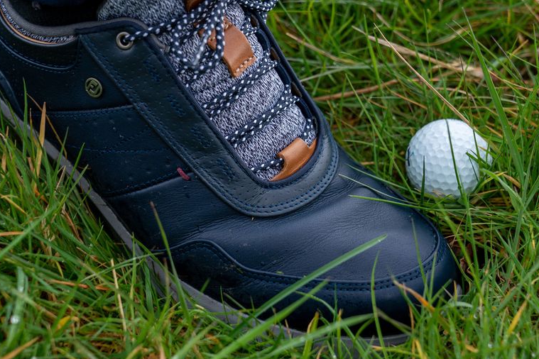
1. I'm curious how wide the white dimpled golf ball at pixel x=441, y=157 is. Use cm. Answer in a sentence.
To fit around the white dimpled golf ball at pixel x=441, y=157, the fingers should spread 4.3 cm.
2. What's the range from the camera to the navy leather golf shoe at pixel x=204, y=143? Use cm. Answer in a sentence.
Seen from the camera, the navy leather golf shoe at pixel x=204, y=143 lies at a depth of 41.1 cm.
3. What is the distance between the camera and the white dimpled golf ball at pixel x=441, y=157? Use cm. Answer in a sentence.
Relative to the camera, the white dimpled golf ball at pixel x=441, y=157 sits at a depth of 45.8 cm.
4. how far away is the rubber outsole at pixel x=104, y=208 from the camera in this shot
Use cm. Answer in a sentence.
From the lens, the rubber outsole at pixel x=104, y=208 is about 44.3 cm away.
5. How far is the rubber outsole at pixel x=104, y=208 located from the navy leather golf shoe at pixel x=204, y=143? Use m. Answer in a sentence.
A string stretched from the rubber outsole at pixel x=104, y=208 to the navy leather golf shoe at pixel x=204, y=143 would measure 0.069 m.
